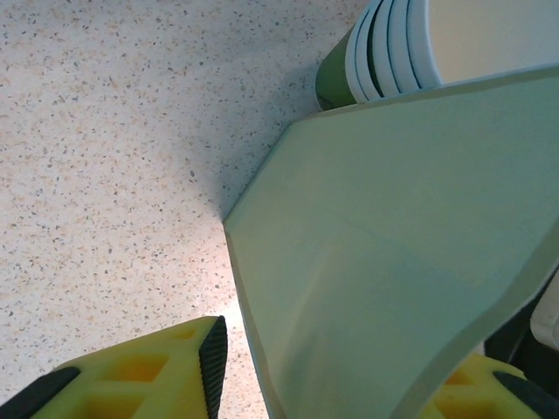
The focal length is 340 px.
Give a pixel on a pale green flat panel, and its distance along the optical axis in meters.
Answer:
(393, 262), 0.080 meters

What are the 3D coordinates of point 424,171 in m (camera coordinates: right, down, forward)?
(0.039, -0.010, 0.090)

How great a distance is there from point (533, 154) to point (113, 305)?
314mm

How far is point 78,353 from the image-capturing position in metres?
0.293

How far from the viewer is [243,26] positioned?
0.285 m

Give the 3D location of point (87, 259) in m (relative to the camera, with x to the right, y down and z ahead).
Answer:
(-0.161, 0.043, 0.284)

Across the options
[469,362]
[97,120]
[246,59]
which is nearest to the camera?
[469,362]

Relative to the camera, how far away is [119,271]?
0.291 m

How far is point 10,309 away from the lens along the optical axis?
0.275m

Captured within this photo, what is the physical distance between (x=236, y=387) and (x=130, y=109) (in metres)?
0.274

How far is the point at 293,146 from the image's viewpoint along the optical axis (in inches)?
9.33

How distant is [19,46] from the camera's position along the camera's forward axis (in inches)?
9.86

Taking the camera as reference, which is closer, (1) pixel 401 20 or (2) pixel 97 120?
(1) pixel 401 20

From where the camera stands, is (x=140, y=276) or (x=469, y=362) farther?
(x=140, y=276)

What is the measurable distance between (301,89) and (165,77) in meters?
0.117

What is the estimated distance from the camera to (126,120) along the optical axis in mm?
275

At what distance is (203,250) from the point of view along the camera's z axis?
305mm

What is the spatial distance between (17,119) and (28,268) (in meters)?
0.118
